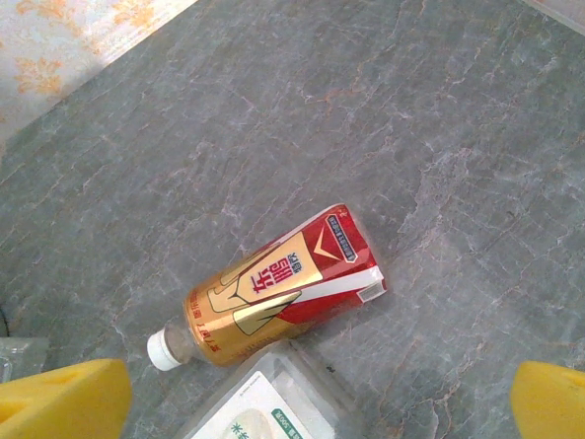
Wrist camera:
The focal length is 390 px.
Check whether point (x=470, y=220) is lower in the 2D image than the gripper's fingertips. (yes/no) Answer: No.
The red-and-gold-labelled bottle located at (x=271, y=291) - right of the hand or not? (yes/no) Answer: No.
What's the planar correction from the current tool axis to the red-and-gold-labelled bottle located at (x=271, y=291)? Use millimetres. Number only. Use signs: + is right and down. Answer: -32, 75
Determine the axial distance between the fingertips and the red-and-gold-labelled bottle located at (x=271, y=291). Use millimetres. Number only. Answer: 146
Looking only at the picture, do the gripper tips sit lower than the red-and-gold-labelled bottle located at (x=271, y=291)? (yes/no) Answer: Yes.
